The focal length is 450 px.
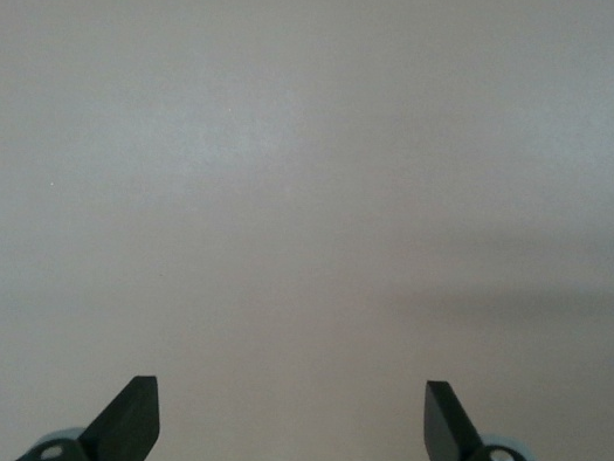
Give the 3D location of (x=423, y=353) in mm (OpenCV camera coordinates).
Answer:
(165, 174, 632)

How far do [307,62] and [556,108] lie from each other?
1.101ft

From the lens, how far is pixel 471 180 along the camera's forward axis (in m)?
0.605

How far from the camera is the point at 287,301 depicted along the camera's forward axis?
64.7 centimetres

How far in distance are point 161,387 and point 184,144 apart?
36.1 cm

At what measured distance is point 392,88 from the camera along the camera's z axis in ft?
1.987

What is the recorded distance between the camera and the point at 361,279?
2.075 feet

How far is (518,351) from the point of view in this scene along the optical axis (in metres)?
0.617

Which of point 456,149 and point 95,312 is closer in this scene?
point 456,149

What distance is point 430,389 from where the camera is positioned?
0.502 feet

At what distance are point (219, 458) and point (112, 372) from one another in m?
0.206

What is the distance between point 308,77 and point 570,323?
49.1 cm

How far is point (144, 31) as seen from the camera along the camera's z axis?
2.080 feet

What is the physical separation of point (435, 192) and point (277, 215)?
219mm

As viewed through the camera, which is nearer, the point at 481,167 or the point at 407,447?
the point at 481,167

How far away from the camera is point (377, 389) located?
644 mm

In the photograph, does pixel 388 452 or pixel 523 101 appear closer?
pixel 523 101

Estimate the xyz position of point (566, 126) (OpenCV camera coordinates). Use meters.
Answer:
(0.343, -0.137, 0.585)

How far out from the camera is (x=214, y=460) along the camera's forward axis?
68.2cm

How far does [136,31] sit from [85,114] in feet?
0.449

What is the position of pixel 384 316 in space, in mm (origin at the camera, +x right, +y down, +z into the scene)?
(109, 121, 634)
